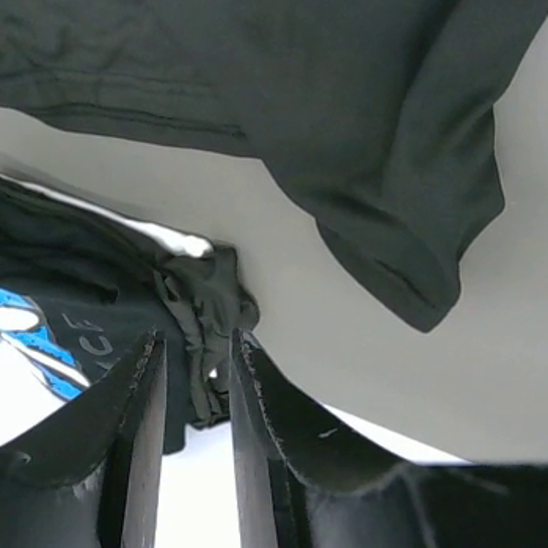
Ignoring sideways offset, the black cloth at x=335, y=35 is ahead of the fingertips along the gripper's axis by 5.6 inches.
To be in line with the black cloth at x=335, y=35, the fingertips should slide 2.1 inches to the right.
